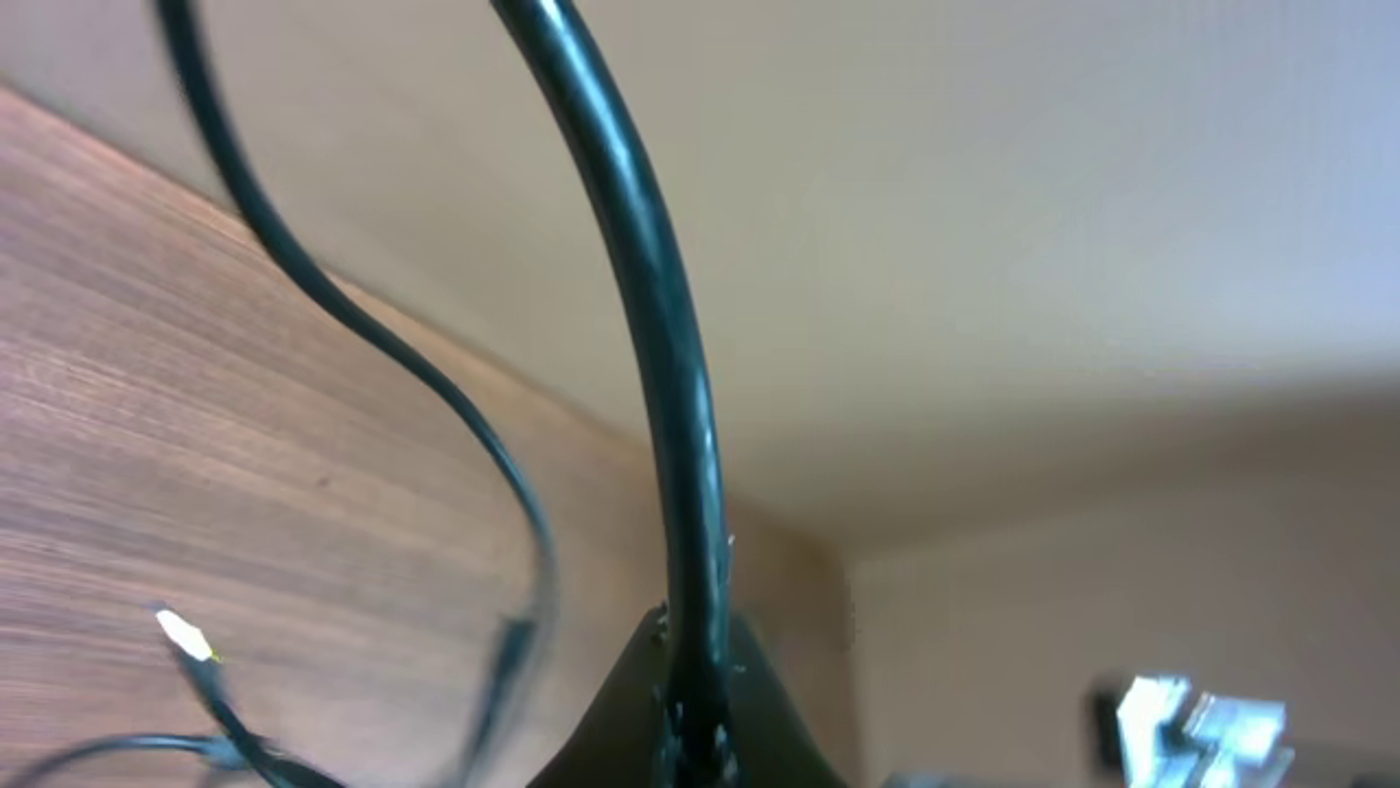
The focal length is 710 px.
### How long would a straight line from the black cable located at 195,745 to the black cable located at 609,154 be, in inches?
17.7in.

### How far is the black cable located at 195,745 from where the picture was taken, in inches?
14.5in.

